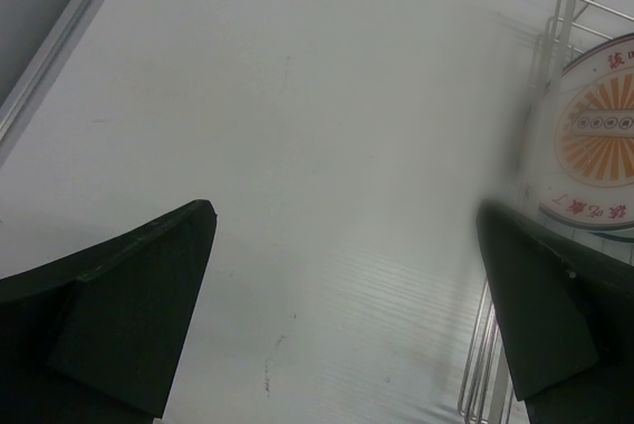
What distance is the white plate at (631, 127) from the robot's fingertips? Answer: 0.293 meters.
